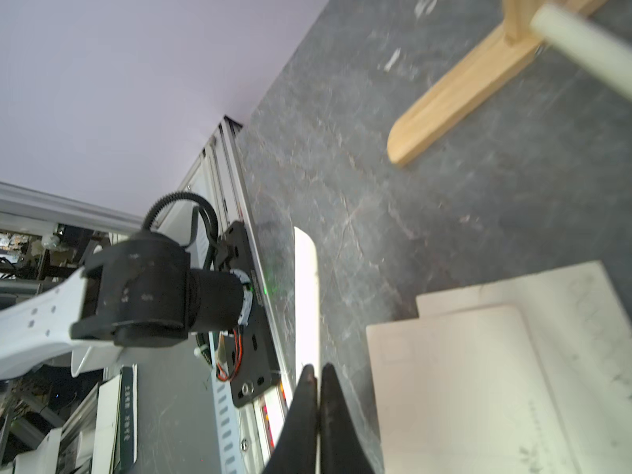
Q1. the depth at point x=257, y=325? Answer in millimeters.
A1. Around 281 mm.

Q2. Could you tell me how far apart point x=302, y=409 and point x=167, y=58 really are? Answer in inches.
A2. Straight line: 18.1 in.

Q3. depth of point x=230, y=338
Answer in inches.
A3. 12.1 in, roughly.

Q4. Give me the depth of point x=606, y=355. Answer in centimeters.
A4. Somewhere near 12.3 cm.

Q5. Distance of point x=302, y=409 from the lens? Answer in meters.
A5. Estimated at 0.076 m.

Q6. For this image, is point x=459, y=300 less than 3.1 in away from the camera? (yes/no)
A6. no

